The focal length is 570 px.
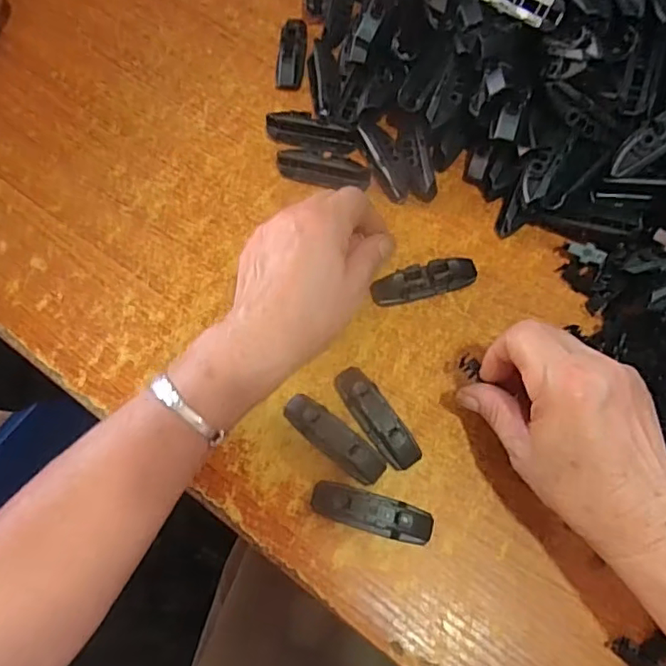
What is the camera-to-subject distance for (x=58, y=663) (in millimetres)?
276

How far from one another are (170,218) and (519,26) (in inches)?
11.27

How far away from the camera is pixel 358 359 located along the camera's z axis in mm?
386

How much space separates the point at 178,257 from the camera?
41.7 cm

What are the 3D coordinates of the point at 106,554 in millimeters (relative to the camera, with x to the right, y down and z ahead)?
(-113, 110, 283)

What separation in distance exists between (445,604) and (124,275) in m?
0.31

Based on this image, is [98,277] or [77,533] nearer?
[77,533]

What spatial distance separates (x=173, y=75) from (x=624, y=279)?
392mm

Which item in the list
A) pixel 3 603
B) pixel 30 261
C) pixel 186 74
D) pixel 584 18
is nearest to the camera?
pixel 3 603

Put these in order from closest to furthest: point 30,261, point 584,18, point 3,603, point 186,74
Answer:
1. point 3,603
2. point 584,18
3. point 30,261
4. point 186,74

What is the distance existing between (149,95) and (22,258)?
17.2 centimetres

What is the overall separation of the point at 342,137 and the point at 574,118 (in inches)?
6.56

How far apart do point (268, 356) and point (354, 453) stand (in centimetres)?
8.5

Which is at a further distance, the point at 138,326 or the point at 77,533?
the point at 138,326

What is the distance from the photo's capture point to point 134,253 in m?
0.42

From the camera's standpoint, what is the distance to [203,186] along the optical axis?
0.44 metres

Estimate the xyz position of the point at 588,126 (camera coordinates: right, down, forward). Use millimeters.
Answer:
(179, -145, 400)

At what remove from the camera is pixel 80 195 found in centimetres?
44.0

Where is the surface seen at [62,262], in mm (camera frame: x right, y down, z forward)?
(-198, -51, 417)

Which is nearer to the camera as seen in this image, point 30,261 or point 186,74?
point 30,261

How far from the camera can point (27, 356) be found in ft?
1.27

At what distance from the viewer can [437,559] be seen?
34.0cm

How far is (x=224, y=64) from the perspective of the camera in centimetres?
48.6
